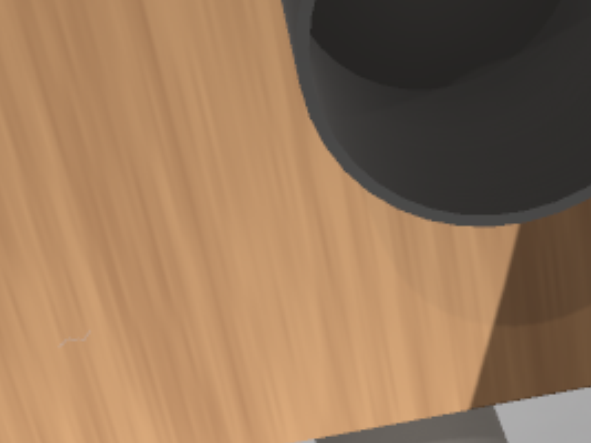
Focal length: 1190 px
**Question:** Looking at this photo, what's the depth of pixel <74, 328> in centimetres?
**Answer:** 40.2 centimetres.

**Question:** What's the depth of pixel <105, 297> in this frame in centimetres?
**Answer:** 39.7 centimetres.

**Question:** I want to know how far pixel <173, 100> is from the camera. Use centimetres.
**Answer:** 37.1 centimetres.

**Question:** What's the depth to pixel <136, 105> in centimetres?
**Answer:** 37.0 centimetres.

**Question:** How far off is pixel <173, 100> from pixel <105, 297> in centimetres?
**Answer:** 7.4 centimetres.

